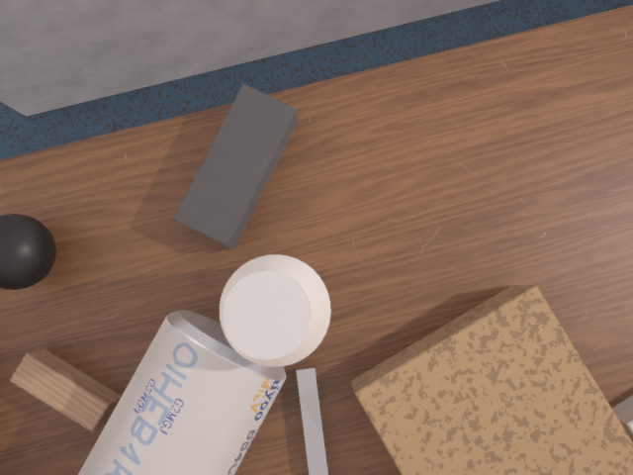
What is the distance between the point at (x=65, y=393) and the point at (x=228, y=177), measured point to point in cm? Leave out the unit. 13.8
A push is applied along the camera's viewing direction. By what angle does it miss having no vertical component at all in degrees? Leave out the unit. 85
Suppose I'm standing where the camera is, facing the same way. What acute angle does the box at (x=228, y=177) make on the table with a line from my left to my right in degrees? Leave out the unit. 64
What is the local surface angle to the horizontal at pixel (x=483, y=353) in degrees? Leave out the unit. 0
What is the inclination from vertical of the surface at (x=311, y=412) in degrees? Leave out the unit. 90
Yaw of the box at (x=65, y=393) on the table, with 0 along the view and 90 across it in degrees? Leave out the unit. 57
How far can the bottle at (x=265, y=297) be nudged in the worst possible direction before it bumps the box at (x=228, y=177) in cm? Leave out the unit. 1.9
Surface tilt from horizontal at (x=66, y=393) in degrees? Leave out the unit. 0
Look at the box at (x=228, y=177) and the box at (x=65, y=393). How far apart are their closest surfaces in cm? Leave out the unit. 9.7
